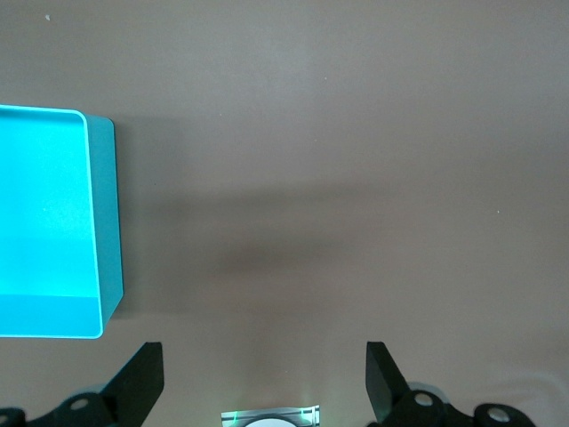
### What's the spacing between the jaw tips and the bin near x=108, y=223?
about 41.8 cm

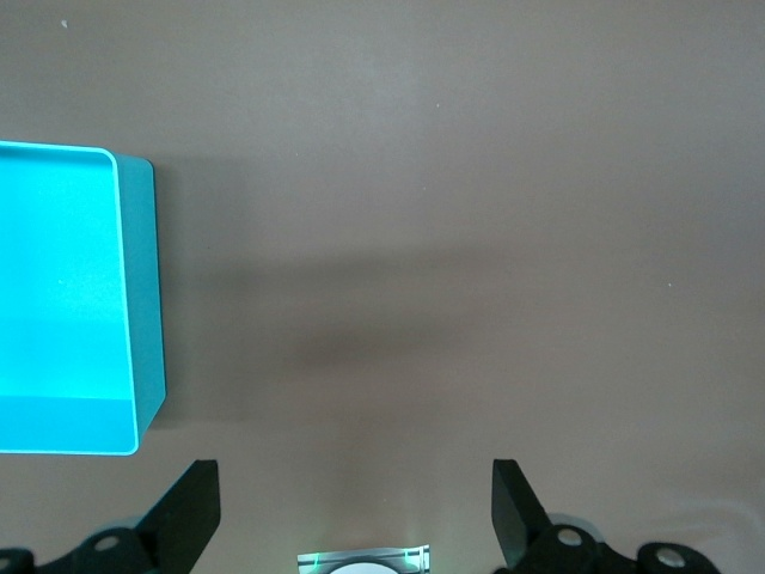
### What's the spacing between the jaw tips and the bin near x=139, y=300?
about 40.4 cm

